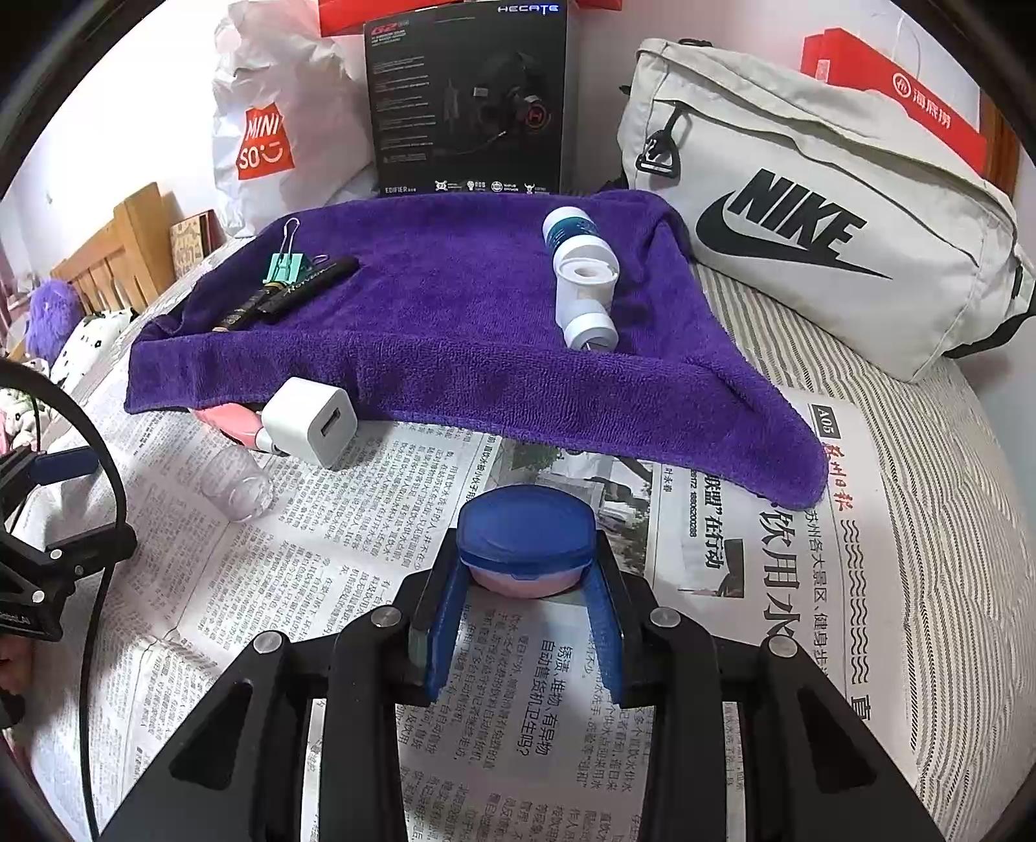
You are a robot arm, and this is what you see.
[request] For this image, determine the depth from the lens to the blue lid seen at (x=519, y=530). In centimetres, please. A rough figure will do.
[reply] 10 centimetres or so.
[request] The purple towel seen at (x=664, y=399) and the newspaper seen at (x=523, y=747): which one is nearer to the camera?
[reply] The newspaper is nearer.
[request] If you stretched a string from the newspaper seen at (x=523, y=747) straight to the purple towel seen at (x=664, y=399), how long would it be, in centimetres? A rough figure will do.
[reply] I'd say 12 centimetres.
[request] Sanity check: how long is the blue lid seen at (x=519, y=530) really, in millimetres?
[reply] close to 36 millimetres
